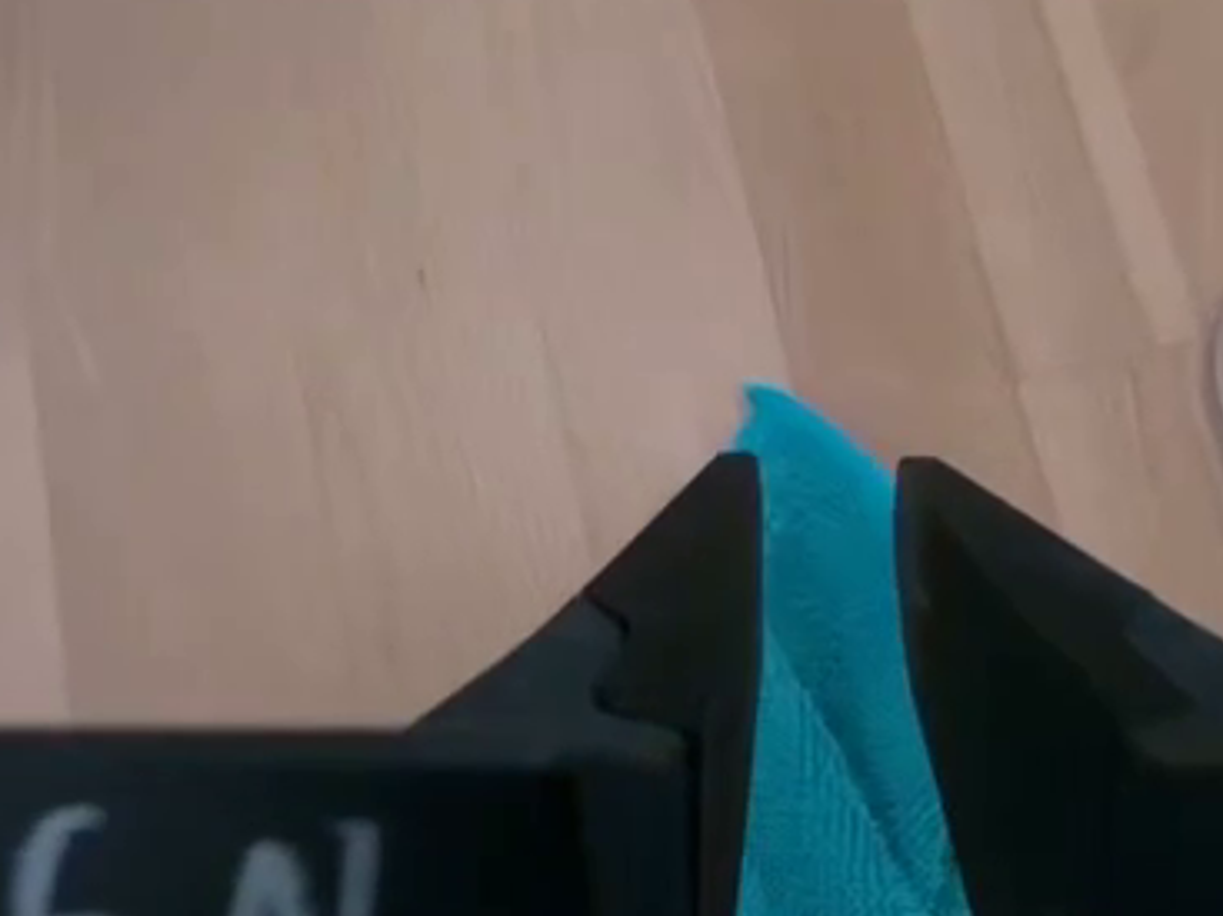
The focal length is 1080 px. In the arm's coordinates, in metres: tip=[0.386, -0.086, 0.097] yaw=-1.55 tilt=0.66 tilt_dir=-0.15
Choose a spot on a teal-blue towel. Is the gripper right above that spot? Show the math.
Teal-blue towel: pixel (824, 637)
Going straight down, the gripper lands at: (726, 588)
Error right in the image: about 0.017 m
Error up in the image: about -0.009 m
Image right, in the arm's axes = (cos(yaw), sin(yaw)) = (cos(-1.55), sin(-1.55)) = (0.021, -1.000)
Image up, in the arm's axes = (-sin(yaw), cos(yaw)) = (1.000, 0.021)
Move = error right * image right + error up * image up = 0.017 * (0.021, -1.000) + (-0.009) * (1.000, 0.021) = (-0.009, -0.017) m
Target = tip + move = (0.386, -0.086) + (-0.009, -0.017) = (0.377, -0.103) m
Length of the move = sqrt((-0.009)^2 + (-0.017)^2) = 0.019 m
Lined up (within 0.02 m)? 0.019 < 0.02, so yes
